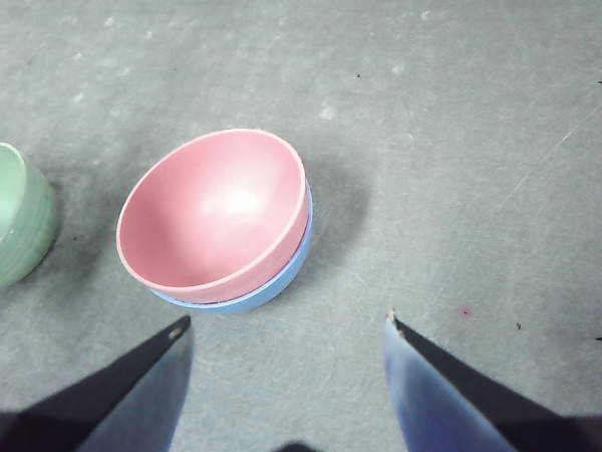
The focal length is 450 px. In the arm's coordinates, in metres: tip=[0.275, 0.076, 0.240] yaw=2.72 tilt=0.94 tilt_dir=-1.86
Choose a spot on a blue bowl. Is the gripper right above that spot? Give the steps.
Blue bowl: at (266, 291)
Spot straight below the gripper: (341, 442)
Gap right in the picture ≈ -0.043 m
Gap up in the picture ≈ 0.088 m
Picture right, in the arm's axes = (cos(yaw), sin(yaw)) = (cos(2.72), sin(2.72)) = (-0.912, 0.409)
Picture up, in the arm's axes = (-sin(yaw), cos(yaw)) = (-0.409, -0.912)
Move = gap right × picture right + gap up × picture up = -0.043 × (-0.912, 0.409) + 0.088 × (-0.409, -0.912) = (0.003, -0.098) m
Target = tip + move = (0.275, 0.076) + (0.003, -0.098) = (0.278, -0.022) m
Distance to move = √(0.003² + (-0.098)²) = 0.098 m
Lined up (within 0.02 m)? 0.098 ≥ 0.02, so no
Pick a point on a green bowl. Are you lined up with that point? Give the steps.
Green bowl: at (5, 183)
Spot straight below the gripper: (341, 442)
Gap right in the picture ≈ -0.321 m
Gap up in the picture ≈ 0.241 m
Picture right, in the arm's axes = (cos(yaw), sin(yaw)) = (cos(2.72), sin(2.72)) = (-0.912, 0.409)
Picture up, in the arm's axes = (-sin(yaw), cos(yaw)) = (-0.409, -0.912)
Move = gap right × picture right + gap up × picture up = -0.321 × (-0.912, 0.409) + 0.241 × (-0.409, -0.912) = (0.194, -0.351) m
Target = tip + move = (0.275, 0.076) + (0.194, -0.351) = (0.469, -0.275) m
Distance to move = √(0.194² + (-0.351)²) = 0.401 m
Lined up (within 0.02 m)? 0.401 ≥ 0.02, so no
